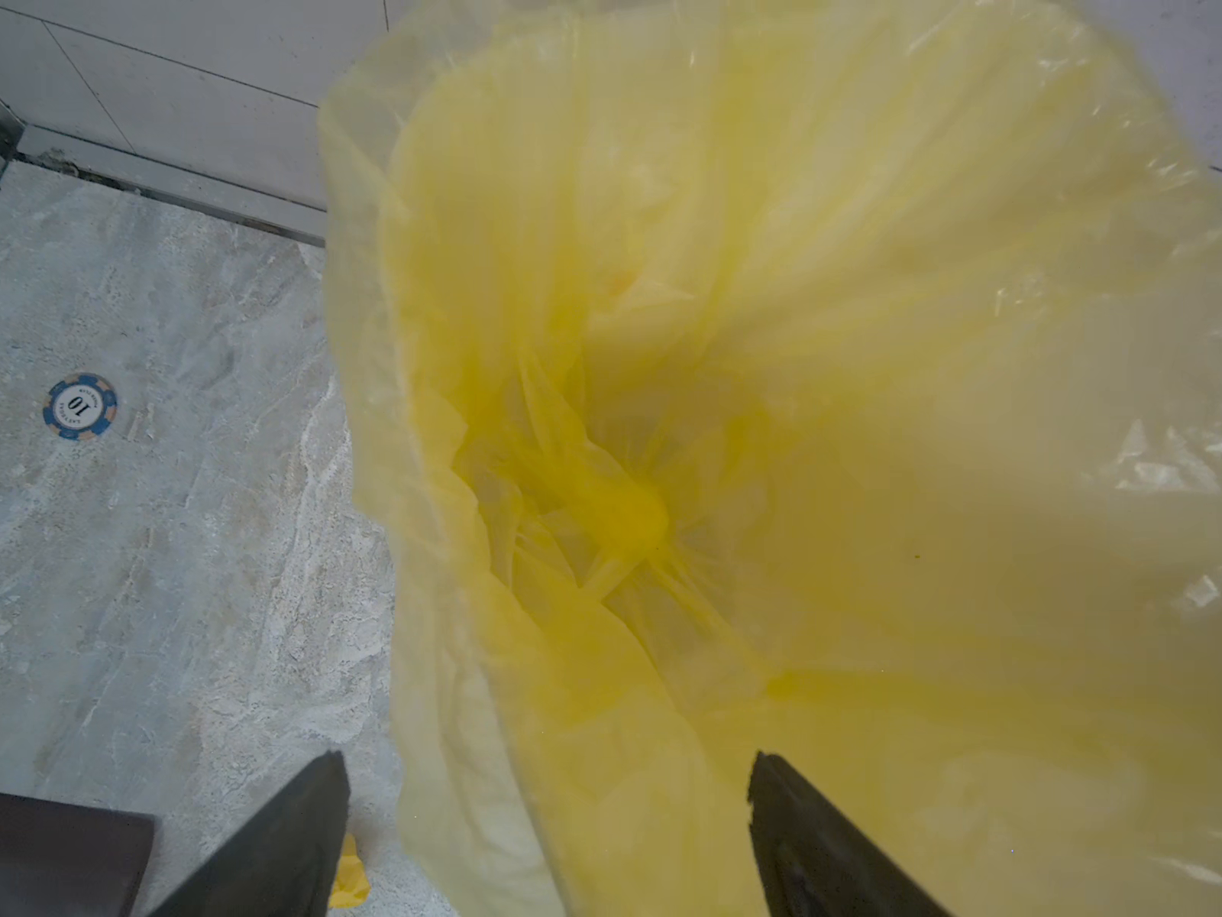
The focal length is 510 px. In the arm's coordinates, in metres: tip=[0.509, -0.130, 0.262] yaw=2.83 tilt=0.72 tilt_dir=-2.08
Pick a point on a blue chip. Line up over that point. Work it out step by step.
Blue chip: at (80, 407)
Spot straight below the gripper: (475, 671)
Gap right in the picture ≈ -0.254 m
Gap up in the picture ≈ 0.155 m
Picture right, in the arm's axes = (cos(yaw), sin(yaw)) = (cos(2.83), sin(2.83)) = (-0.952, 0.307)
Picture up, in the arm's axes = (-sin(yaw), cos(yaw)) = (-0.307, -0.952)
Move = gap right × picture right + gap up × picture up = -0.254 × (-0.952, 0.307) + 0.155 × (-0.307, -0.952) = (0.194, -0.226) m
New position = tip + move = (0.509, -0.130) + (0.194, -0.226) = (0.703, -0.356) m
Distance to move = √(0.194² + (-0.226)²) = 0.298 m
Lined up before the move (within 0.02 m)? 0.298 ≥ 0.02, so no
